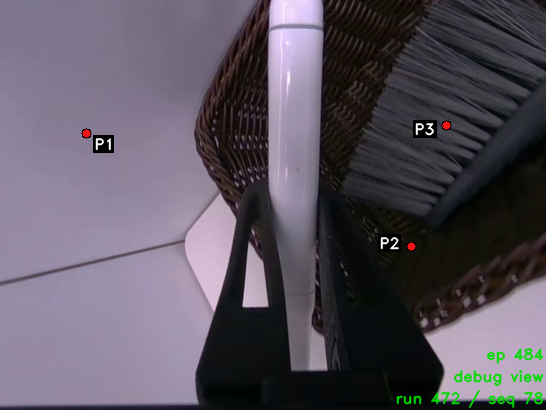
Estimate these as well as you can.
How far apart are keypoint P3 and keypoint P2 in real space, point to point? approx. 3.9 inches
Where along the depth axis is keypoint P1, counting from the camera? approx. 9.7 inches
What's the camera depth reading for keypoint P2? approx. 10.2 inches
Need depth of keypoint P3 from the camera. approx. 7.4 inches
